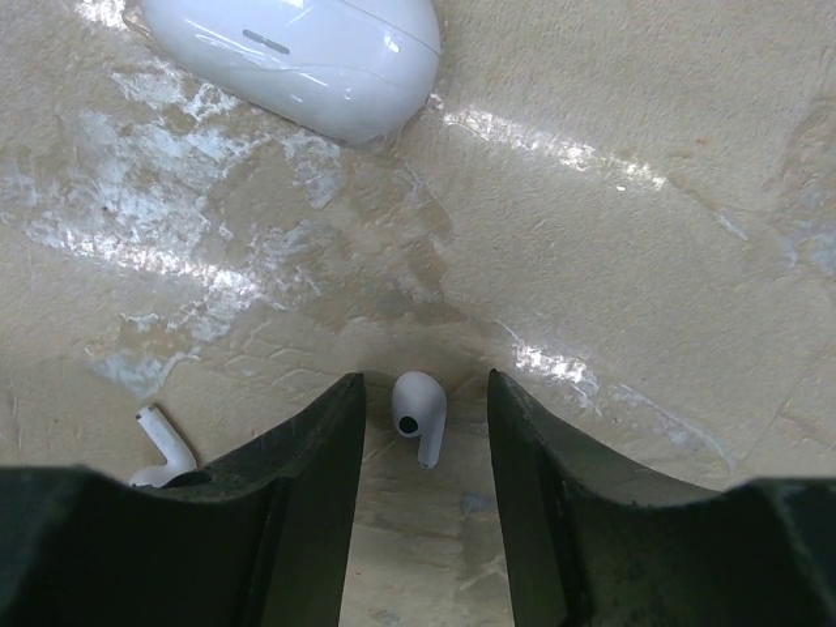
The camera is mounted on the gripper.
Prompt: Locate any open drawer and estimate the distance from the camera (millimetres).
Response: open drawer not found

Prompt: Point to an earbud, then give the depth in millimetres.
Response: column 418, row 410, 143mm

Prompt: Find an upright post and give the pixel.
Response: not in view

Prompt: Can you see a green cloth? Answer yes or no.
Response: no

